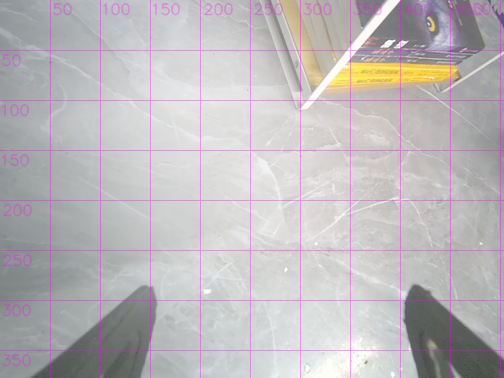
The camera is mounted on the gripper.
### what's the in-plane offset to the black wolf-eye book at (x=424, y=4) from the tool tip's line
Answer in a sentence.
The offset is 15.9 centimetres right and 10.2 centimetres up.

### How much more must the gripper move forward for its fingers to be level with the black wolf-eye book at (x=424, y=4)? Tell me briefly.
Around 25.2 centimetres to go.

